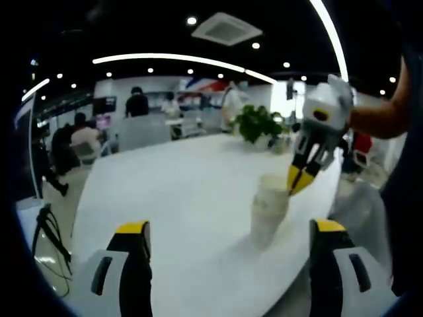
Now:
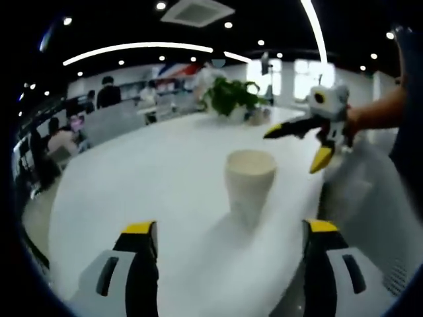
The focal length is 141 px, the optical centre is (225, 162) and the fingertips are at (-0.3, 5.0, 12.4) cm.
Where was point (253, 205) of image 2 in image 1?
[268, 224]
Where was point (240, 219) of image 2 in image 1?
[258, 239]
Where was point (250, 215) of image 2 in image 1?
[264, 232]
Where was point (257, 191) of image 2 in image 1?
[273, 212]
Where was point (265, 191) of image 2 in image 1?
[281, 215]
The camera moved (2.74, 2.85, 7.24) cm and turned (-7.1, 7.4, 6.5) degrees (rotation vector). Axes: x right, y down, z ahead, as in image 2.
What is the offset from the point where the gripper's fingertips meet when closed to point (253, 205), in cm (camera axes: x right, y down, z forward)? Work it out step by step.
Match in image 1: (268, 224)
Lens distortion: small
With the camera's turn undone = (268, 224) rotated by (7.1, -7.4, -6.5) degrees = (253, 199)
Shift in y = 199 - 205 = -6 px, too small to triangulate
Estimated depth: about 18.8 cm
Right of the camera: about 3.8 cm
Down from the camera: about 6.0 cm
From the fingertips = (right, down, depth) - fingertips = (3.8, 6.0, 18.8) - (-0.3, 5.0, 12.4) = (4.1, 1.0, 6.4) cm
Would the fingertips close on that exact spot? no
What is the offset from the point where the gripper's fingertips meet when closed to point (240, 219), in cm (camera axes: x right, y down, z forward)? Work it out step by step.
Match in image 1: (258, 239)
Lens distortion: too large to triangulate
Estimated depth: about 21.6 cm
Right of the camera: about 2.3 cm
Down from the camera: about 9.3 cm
From the fingertips = (right, down, depth) - fingertips = (2.3, 9.3, 21.6) - (-0.3, 5.0, 12.4) = (2.6, 4.3, 9.2) cm
Would the fingertips close on that exact spot? no
